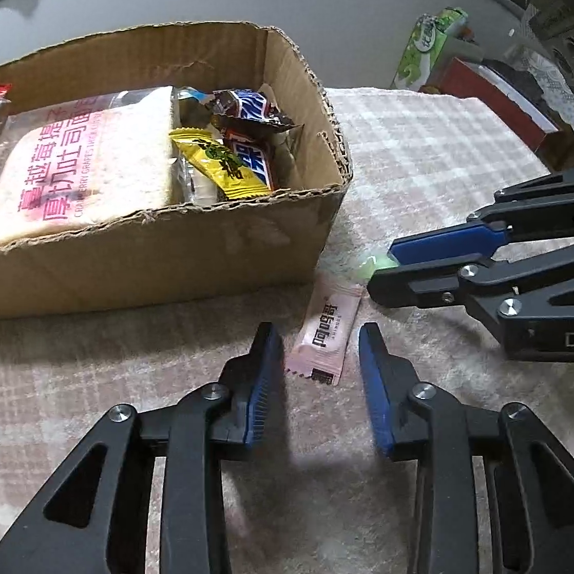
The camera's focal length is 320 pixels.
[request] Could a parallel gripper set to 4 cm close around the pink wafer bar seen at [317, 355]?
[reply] Yes.
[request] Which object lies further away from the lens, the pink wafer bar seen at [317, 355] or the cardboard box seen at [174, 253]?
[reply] The pink wafer bar.
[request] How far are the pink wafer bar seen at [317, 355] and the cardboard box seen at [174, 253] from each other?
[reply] Around 72 mm.
